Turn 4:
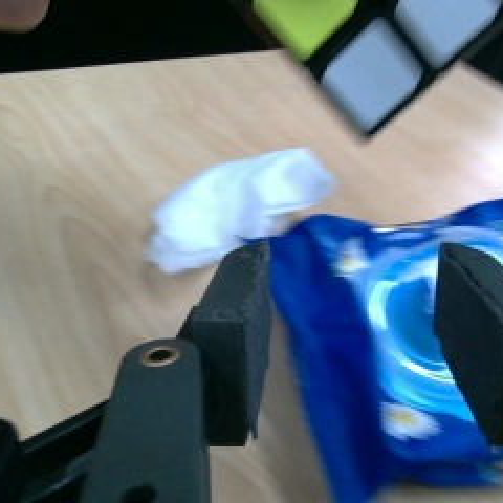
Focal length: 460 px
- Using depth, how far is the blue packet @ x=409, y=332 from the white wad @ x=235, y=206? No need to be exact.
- 4 inches
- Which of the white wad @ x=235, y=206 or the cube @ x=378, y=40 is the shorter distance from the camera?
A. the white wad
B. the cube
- B. the cube
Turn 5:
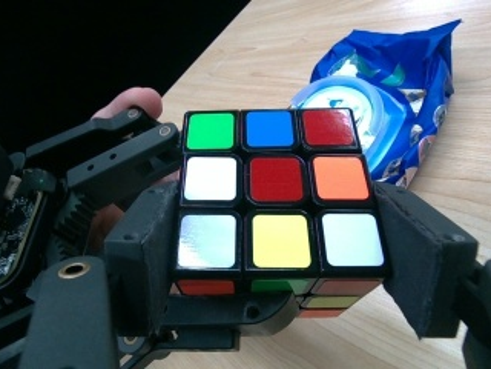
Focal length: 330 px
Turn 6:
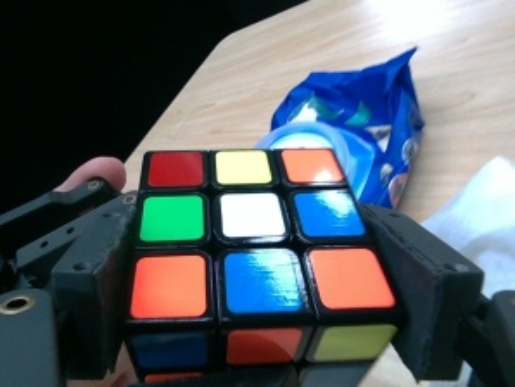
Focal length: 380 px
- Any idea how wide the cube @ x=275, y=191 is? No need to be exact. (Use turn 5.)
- 2 inches
